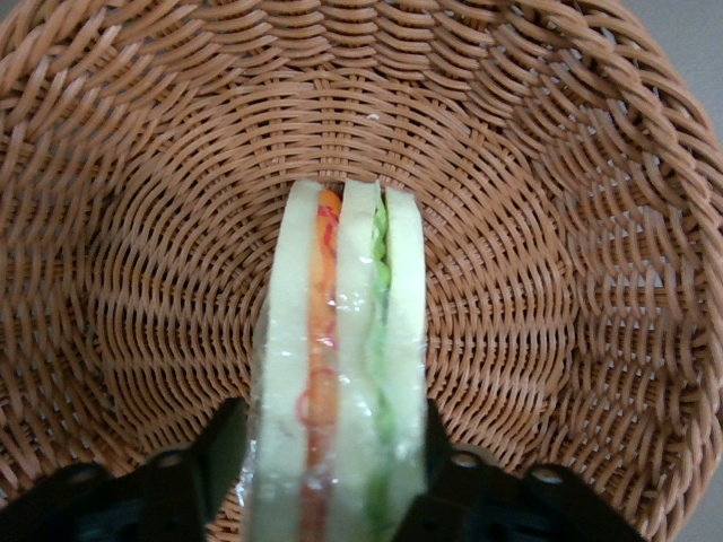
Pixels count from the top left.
Q: Which sits closer to the camera, the basket @ column 541, row 282 or the sandwich @ column 340, row 384, in this frame? Tell me briefly.
A: Looks like the sandwich.
Q: How far does the camera sit from point column 267, row 111, in centimeters? Tell me briefly.
A: Depth: 17.5 cm.
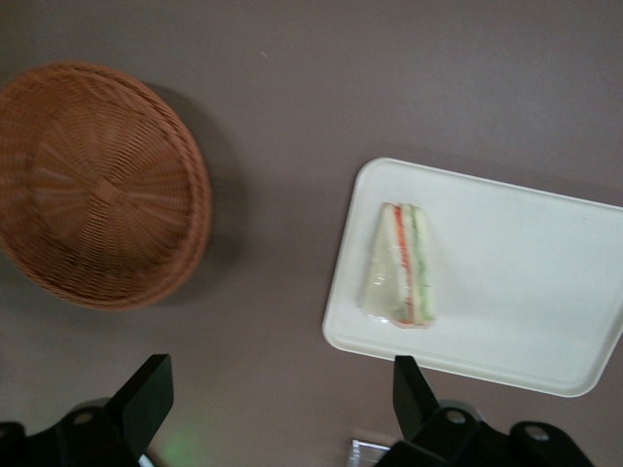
Q: Which sits closer to the camera, point column 126, row 427 or the cream tray @ column 515, row 282, in this frame? Tell me briefly.
A: Looks like point column 126, row 427.
Q: How far does the camera sit from the round brown wicker basket @ column 92, row 184, in centimeters? Tell me briefly.
A: Depth: 47.7 cm.
